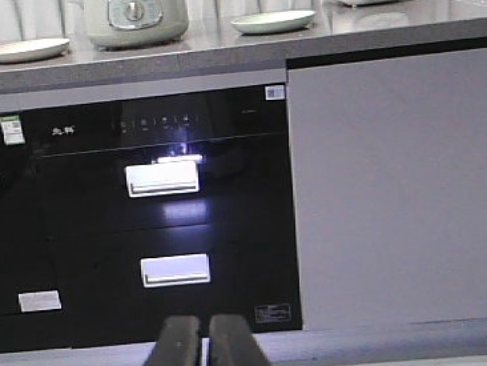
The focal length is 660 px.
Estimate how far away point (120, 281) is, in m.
1.599
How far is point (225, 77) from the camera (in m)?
1.406
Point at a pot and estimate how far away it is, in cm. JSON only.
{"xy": [145, 13], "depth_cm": 144.7}
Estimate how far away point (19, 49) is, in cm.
154.6
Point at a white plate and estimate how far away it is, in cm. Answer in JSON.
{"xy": [261, 27], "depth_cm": 145.3}
